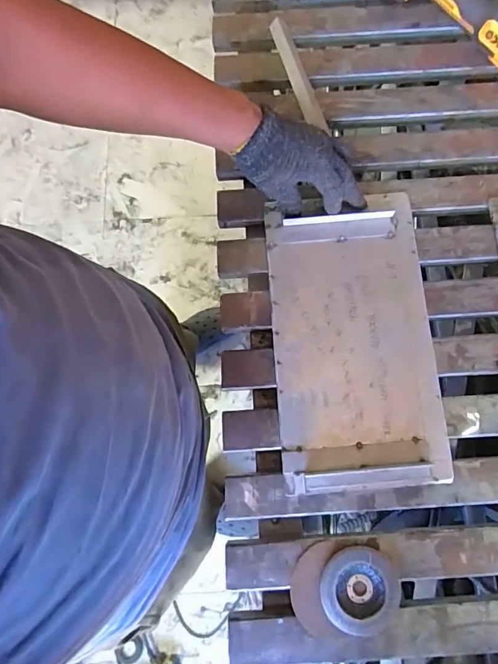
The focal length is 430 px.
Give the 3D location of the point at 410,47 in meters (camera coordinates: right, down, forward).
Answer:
(0.244, -0.428, 0.609)

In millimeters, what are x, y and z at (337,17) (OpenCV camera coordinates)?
(141, -495, 647)

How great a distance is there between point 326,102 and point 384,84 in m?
0.10

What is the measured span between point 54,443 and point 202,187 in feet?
4.69

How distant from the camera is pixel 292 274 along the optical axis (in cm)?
57.7

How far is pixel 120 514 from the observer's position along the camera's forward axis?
295 mm

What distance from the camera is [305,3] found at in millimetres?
665

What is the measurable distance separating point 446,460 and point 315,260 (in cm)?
29.9

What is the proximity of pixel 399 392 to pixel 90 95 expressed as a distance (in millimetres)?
453

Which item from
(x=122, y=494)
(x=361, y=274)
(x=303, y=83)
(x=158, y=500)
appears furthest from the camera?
(x=303, y=83)

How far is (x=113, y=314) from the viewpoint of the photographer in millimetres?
334

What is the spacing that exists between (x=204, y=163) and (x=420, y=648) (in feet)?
4.76

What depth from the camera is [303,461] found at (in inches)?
20.45

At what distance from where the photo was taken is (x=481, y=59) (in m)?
0.59

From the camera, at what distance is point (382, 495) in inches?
19.93

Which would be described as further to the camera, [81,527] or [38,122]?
[38,122]

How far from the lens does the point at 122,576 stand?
0.32 m

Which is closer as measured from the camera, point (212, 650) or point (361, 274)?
point (361, 274)

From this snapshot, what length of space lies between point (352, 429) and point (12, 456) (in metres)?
0.37

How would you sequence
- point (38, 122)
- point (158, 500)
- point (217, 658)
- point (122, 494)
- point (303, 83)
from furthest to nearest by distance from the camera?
point (38, 122), point (217, 658), point (303, 83), point (158, 500), point (122, 494)

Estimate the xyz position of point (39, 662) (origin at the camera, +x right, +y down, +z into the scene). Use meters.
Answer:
(-0.128, 0.204, 0.290)

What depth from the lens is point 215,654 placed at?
1.28 meters
